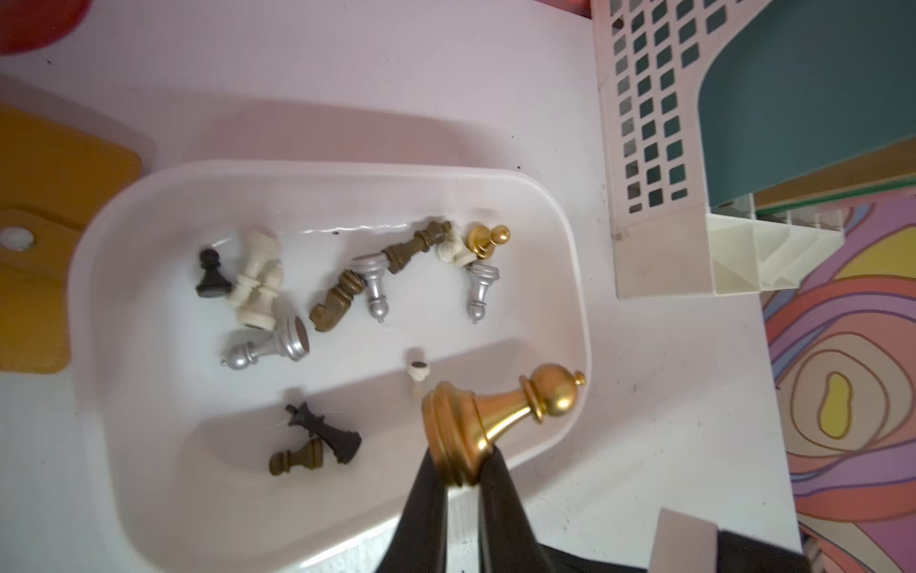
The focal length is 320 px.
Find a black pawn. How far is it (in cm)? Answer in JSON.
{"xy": [212, 274], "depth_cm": 17.2}
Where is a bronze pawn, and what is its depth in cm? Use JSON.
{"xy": [296, 459], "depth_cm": 18.6}
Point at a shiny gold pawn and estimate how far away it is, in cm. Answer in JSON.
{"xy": [495, 421], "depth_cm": 8.9}
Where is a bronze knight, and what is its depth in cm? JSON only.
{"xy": [335, 303], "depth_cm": 19.6}
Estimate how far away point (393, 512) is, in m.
0.166
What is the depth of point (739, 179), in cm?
25.2
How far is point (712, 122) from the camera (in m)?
0.266
